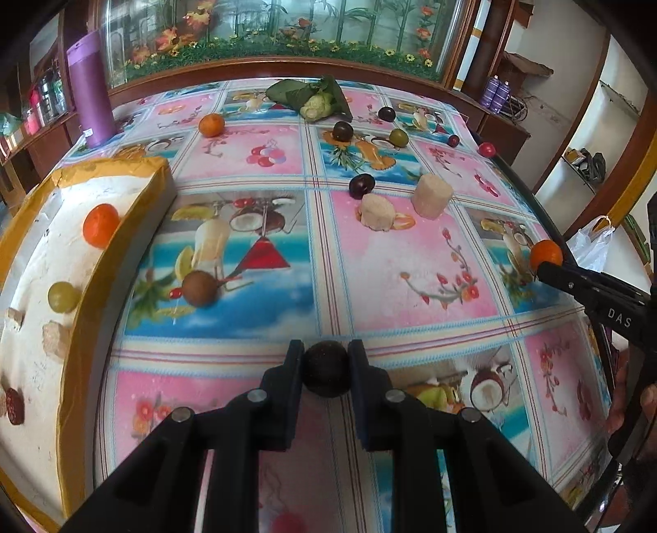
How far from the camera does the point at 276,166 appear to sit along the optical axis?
0.720ft

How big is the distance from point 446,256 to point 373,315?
89mm

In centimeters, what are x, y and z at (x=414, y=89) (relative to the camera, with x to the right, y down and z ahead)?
(44.5, -95.2, 91.4)

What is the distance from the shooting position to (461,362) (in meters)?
0.140

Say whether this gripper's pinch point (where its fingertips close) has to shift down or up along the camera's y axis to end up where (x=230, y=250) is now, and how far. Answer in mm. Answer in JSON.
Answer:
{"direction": "up", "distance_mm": 57}

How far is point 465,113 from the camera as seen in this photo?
3.110ft

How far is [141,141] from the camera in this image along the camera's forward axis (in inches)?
9.47

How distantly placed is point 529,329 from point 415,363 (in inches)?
4.92

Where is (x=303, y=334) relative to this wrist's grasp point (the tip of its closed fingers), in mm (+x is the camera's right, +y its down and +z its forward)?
(-11, -6, 8)

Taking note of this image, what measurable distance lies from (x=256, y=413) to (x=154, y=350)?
0.307 ft

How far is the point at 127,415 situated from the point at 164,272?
0.318 ft

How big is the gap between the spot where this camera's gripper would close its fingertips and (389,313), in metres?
0.049

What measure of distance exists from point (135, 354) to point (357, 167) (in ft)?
0.814

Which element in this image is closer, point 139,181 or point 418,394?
point 418,394

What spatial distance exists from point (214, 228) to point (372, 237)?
11.7cm

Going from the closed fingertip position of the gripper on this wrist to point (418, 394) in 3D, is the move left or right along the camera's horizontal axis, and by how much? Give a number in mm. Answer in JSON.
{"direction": "right", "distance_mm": 53}

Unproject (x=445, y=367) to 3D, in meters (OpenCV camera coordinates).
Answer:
(0.075, 0.053, 0.137)

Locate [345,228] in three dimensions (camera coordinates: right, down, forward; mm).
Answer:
(16, -41, 186)

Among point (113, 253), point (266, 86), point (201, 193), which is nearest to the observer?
point (113, 253)

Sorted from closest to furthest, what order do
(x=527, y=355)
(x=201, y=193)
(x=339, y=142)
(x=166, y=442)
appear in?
(x=166, y=442) → (x=527, y=355) → (x=201, y=193) → (x=339, y=142)

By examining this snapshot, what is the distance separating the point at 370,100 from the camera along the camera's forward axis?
0.354m

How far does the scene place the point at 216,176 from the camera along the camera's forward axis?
203 millimetres

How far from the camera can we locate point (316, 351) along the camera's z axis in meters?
0.109

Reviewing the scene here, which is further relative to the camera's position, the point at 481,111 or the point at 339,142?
the point at 481,111

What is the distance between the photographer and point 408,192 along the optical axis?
22.7 cm

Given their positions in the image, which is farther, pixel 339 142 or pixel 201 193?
pixel 339 142

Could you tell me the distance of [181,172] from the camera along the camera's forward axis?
20.3 cm
